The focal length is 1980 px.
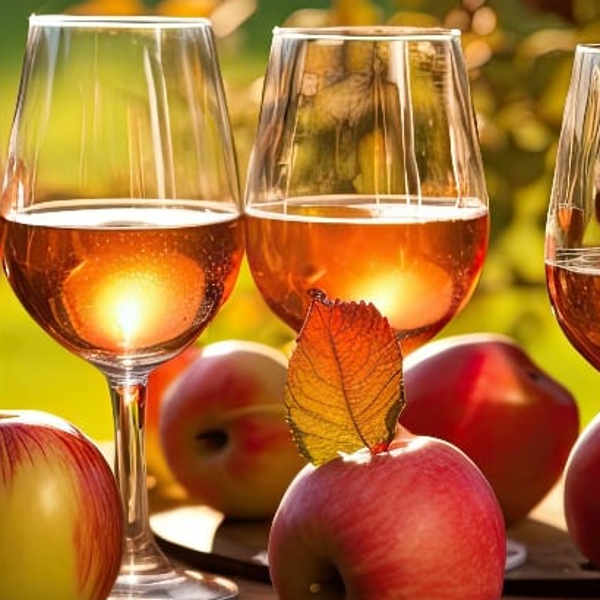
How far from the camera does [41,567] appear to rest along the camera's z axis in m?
1.70

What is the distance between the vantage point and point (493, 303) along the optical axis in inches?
127

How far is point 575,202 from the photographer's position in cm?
166

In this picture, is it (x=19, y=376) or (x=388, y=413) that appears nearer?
(x=388, y=413)

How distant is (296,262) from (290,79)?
18 centimetres

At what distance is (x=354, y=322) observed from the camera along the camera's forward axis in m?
1.68

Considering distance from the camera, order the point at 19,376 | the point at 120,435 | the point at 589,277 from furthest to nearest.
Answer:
the point at 19,376
the point at 120,435
the point at 589,277

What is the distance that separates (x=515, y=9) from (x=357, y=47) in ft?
3.14

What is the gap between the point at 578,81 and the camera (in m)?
1.66

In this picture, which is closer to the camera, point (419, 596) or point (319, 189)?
point (419, 596)

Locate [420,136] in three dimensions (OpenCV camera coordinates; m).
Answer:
(0.12, -0.16, 1.95)

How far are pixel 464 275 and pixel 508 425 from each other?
0.27 metres

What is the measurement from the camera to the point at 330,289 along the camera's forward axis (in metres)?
1.95

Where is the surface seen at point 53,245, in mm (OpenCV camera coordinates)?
(-224, -50, 1816)

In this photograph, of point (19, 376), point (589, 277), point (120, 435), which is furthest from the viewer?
point (19, 376)

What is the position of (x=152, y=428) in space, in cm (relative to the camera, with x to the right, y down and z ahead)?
(-18, 16, 248)

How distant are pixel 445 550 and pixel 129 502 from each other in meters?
0.40

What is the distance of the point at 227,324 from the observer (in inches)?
116

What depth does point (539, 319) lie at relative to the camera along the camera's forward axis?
2.98 meters

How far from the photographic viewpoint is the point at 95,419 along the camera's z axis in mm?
7726

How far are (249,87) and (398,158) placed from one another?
98cm

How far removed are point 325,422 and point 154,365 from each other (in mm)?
273

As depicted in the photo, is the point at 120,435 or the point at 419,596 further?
the point at 120,435
